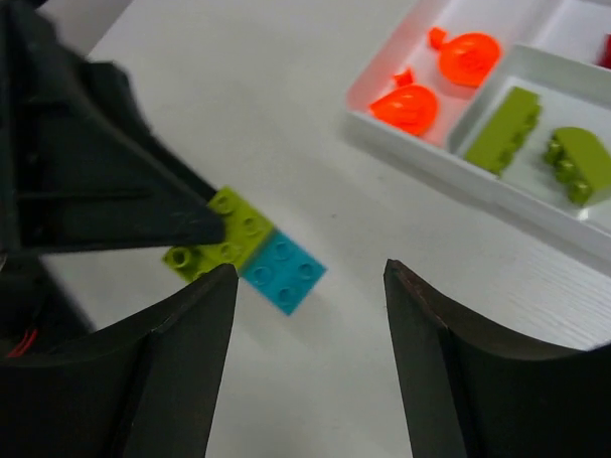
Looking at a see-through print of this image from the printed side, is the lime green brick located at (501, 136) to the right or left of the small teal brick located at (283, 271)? right
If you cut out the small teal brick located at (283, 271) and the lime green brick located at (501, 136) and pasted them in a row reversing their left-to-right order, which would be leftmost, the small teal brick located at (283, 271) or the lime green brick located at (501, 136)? the lime green brick
